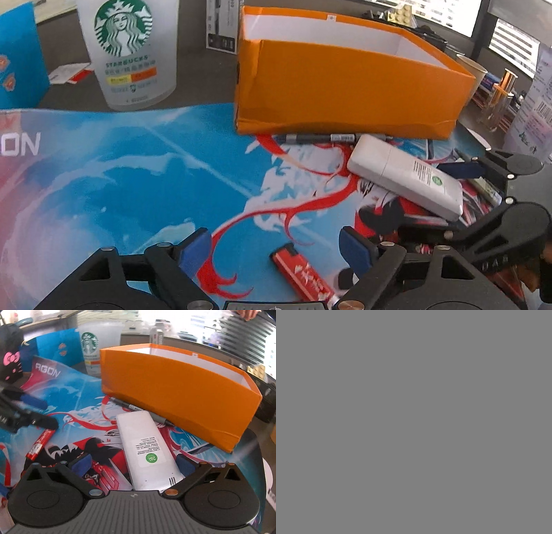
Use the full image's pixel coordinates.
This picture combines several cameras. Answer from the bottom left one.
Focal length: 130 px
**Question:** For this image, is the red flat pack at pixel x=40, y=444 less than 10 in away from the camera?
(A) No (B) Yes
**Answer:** (B)

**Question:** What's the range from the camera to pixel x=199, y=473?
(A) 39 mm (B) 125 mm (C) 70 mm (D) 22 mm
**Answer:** (C)

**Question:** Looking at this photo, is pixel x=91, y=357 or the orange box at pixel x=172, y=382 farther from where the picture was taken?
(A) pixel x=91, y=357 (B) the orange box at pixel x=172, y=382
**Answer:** (A)

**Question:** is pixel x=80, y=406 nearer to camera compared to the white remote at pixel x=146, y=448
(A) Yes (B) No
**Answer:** (B)

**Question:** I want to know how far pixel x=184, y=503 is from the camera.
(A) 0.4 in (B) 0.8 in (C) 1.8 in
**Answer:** (C)

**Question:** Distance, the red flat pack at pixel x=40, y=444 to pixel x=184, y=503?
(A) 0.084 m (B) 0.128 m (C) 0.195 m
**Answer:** (C)

